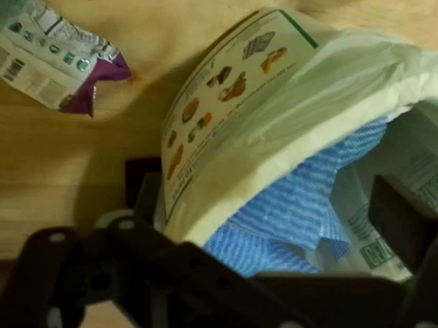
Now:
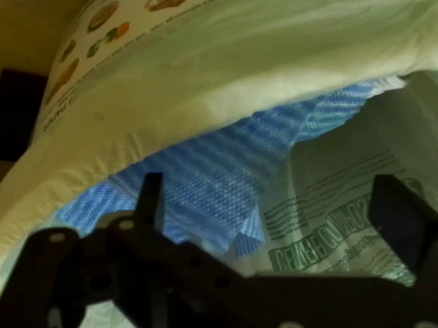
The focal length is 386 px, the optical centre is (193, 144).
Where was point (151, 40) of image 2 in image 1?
[230, 126]
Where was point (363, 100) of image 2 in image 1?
[384, 124]
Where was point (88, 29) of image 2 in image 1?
[182, 121]
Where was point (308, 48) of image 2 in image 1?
[327, 113]
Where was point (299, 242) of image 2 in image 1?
[380, 239]
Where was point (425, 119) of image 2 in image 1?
[437, 125]
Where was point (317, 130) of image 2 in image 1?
[359, 152]
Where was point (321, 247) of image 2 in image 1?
hidden
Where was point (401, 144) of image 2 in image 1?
[435, 143]
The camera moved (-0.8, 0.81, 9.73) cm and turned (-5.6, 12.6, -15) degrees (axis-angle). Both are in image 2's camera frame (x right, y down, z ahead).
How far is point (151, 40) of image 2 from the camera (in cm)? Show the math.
In image 1: (230, 126)
Lens distortion: small
With the camera's turn undone = (230, 126) rotated by (5.6, -12.6, 15) degrees = (154, 87)
Disparity in y = 87 − 40 = 47 px
Pixels from centre = 87 − 144 = -57 px
Depth = (focal length × move down − pixels from centre × move ahead) ÷ disparity = (386 × 0.81 − (-57) × 9.73) ÷ 47 = (312.66 − (-554.61)) ÷ 47 = 867.27 ÷ 47 = 18.5 cm
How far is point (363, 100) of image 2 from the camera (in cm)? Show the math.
In image 1: (384, 124)
Lens distortion: small
With the camera's turn undone = (384, 124) rotated by (5.6, -12.6, 15) degrees = (292, 125)
Disparity in x = 292 − 363 = -71 px
Pixels from centre = 292 − 193 = 99 px
Depth = (focal length × move right − pixels from centre × move ahead) ÷ disparity = (386 × (-0.8) − 99 × 9.73) ÷ (-71) = (-308.8 − 963.27) ÷ (-71) = -1272.07 ÷ (-71) = 17.9 cm
